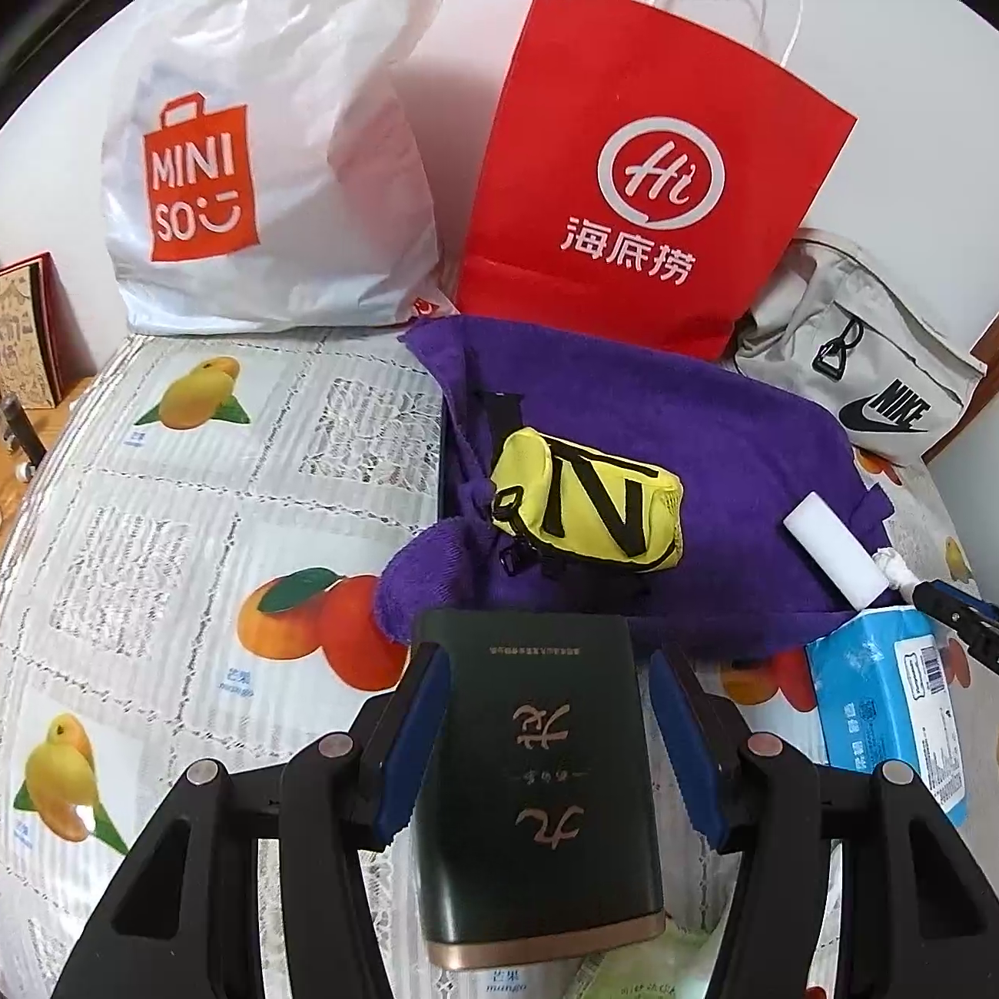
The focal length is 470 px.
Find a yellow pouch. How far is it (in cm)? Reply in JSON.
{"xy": [589, 504], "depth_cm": 24.6}
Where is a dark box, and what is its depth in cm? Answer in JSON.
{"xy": [539, 792], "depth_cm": 12.7}
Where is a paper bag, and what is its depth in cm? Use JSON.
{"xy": [650, 177], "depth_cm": 23.8}
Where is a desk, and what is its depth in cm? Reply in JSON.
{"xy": [174, 539], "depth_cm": 18.4}
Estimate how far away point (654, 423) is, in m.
0.326
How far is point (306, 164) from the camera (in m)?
0.155
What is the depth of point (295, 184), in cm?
16.3
